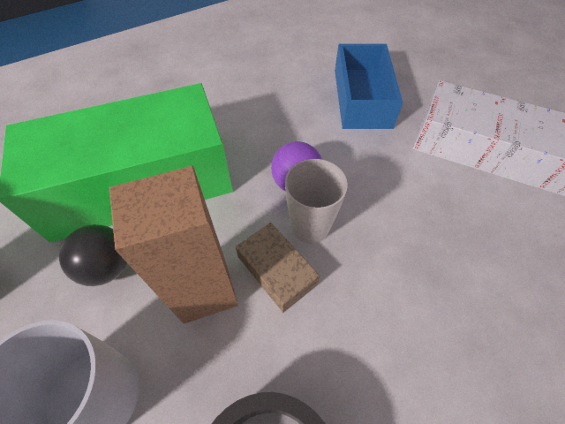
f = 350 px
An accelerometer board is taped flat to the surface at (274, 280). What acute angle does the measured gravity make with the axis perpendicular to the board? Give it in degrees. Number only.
0
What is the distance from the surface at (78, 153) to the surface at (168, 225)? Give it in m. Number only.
0.189
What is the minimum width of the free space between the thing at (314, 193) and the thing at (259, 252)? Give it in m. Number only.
0.015
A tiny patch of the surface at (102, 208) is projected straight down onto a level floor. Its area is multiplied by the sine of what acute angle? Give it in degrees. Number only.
0
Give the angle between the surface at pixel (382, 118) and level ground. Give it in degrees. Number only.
90
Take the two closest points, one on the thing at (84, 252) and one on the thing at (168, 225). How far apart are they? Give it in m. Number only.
0.042
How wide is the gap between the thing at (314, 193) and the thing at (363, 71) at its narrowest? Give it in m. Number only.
0.127
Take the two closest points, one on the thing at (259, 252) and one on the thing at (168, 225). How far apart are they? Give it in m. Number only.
0.013
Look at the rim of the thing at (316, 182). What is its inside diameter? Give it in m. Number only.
0.052
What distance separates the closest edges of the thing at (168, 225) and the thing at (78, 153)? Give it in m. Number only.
0.084
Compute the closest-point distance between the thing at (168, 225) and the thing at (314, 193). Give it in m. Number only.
0.069
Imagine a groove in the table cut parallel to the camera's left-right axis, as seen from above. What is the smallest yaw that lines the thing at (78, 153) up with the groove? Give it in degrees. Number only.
19
